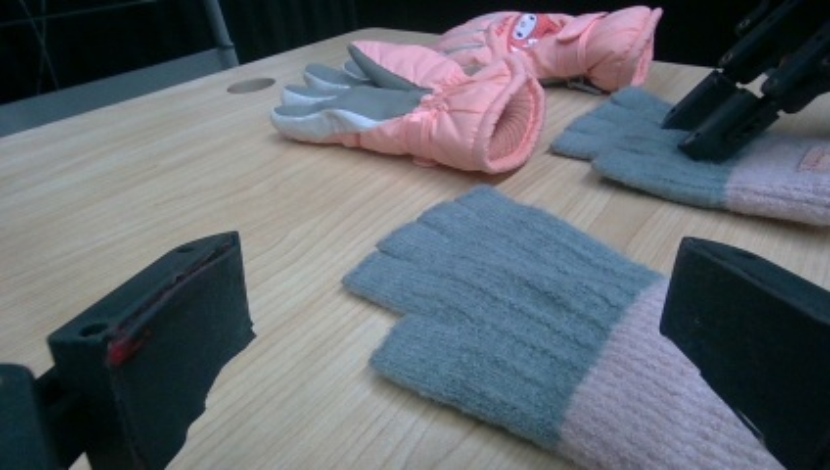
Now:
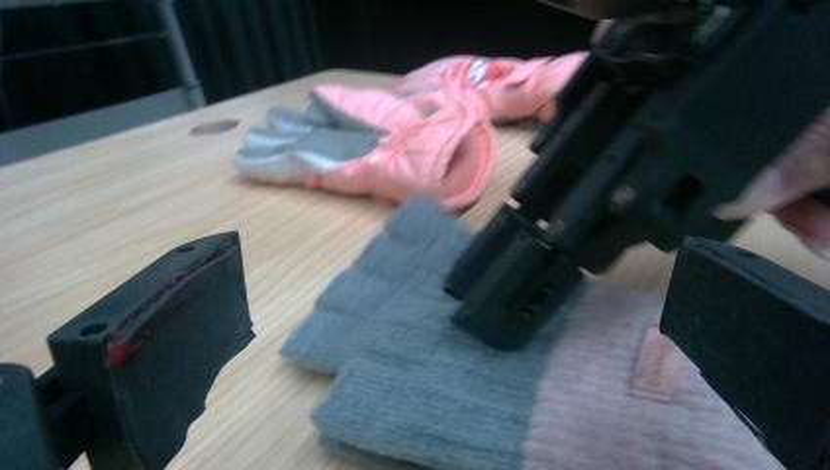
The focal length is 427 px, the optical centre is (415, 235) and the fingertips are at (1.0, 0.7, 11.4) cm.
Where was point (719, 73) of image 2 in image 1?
out of view
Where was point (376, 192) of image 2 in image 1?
[418, 153]
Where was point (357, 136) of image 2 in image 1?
[398, 93]
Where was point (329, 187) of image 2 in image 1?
[369, 146]
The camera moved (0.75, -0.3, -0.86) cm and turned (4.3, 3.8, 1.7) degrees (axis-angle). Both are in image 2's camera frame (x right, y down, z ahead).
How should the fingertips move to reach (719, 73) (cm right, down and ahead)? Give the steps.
In image 1: out of view, so can't triangulate
Depth: about 9.7 cm
Right of the camera = (x - centre x) * depth / focal length = (719 - 415) * 9.7 / 427 = 6.9 cm
Down from the camera = (y - centre y) * depth / focal length = (73 - 235) * 9.7 / 427 = -3.7 cm
From the fingertips = (right, down, depth) - fingertips = (6.9, -3.7, 9.7) - (1.0, 0.7, 11.4) = (5.9, -4.4, -1.7) cm
Between the fingers? no
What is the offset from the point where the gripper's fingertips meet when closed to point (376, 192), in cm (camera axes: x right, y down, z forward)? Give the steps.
In image 1: (418, 153)
Lens distortion: small, but the point shifts too little to triangulate reliably
Depth: about 27.2 cm
Right of the camera = (x - centre x) * depth / focal length = (376 - 415) * 27.2 / 427 = -2.5 cm
Down from the camera = (y - centre y) * depth / focal length = (192 - 235) * 27.2 / 427 = -2.7 cm
From the fingertips = (right, down, depth) - fingertips = (-2.5, -2.7, 27.2) - (1.0, 0.7, 11.4) = (-3.5, -3.4, 15.8) cm
Between the fingers? no
